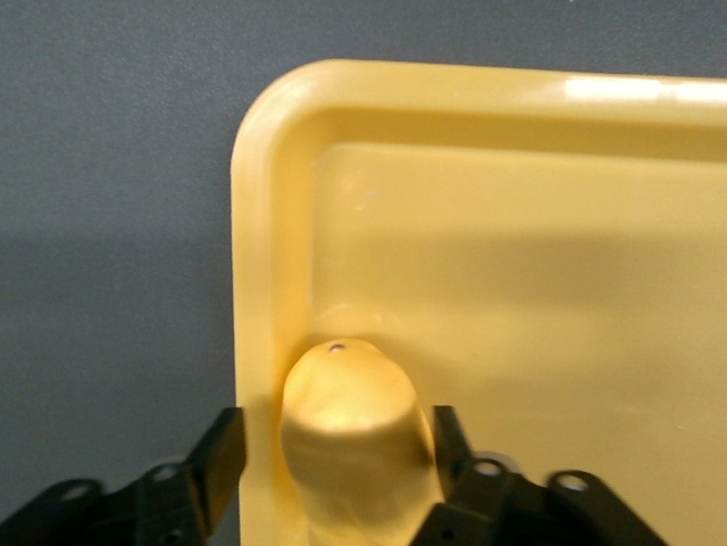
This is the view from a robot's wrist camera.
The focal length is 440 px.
Operator: Camera-to-pixel <570, 33> range in inches? Tell me briefly.
Robot: About 6.4 inches from the camera.
Operator: Estimate the distance from the camera to pixel <444, 448>. (in inches) Answer in a sentence.
Robot: That's 5.1 inches.
Operator: Depth comparison between pixel <508, 484> and pixel <550, 105>: which is farther? Answer in a sentence.
Robot: Pixel <550, 105> sits farther back.
